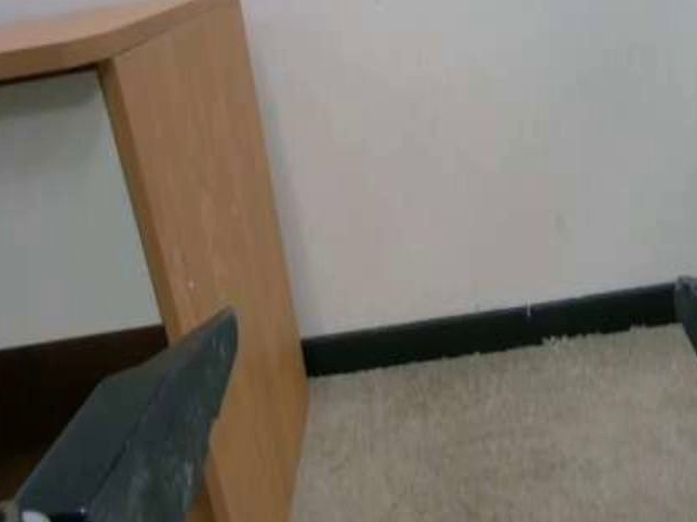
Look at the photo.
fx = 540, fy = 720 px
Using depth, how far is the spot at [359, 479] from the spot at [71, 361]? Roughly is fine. It comes to 17 inches.
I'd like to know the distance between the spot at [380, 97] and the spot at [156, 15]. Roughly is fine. approx 14 inches
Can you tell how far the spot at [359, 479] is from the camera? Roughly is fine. Approximately 28 inches.
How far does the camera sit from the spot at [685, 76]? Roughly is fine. That's 28 inches.
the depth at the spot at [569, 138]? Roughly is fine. The spot at [569, 138] sits about 30 inches away.
